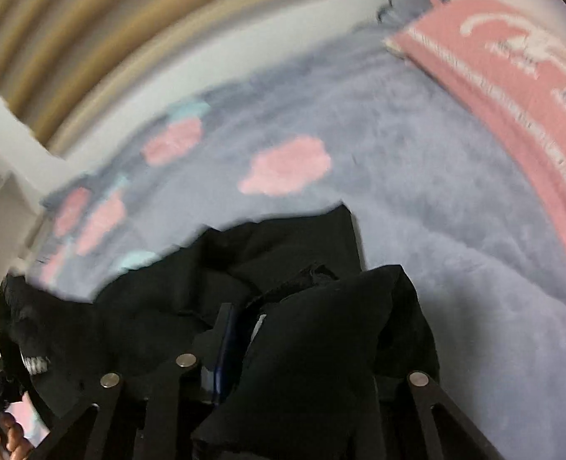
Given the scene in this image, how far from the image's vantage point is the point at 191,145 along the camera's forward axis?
0.594m

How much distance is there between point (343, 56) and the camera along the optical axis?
51.6 centimetres

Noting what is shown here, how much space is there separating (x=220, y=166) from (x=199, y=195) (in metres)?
0.072

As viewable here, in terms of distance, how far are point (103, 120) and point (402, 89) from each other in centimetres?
90.4

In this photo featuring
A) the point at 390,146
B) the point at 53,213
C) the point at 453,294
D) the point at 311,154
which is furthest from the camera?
the point at 53,213

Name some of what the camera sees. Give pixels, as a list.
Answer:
- pink pillow (517, 93)
- jacket (307, 344)

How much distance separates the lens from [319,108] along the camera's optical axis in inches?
17.91

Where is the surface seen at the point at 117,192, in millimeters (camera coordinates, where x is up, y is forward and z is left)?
(119, 635, 477)

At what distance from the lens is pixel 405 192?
0.290 metres

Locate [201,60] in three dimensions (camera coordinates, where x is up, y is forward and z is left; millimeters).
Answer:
(509, 619, 229)

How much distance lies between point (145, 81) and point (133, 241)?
53.4cm

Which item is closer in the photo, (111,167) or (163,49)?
(163,49)

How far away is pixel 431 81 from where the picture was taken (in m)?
0.374

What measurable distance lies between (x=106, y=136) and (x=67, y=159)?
0.795 feet

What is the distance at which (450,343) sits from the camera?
17.7cm

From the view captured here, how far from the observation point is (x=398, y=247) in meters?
0.256

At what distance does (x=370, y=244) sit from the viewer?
27.3 centimetres

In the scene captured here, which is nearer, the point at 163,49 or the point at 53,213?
the point at 163,49
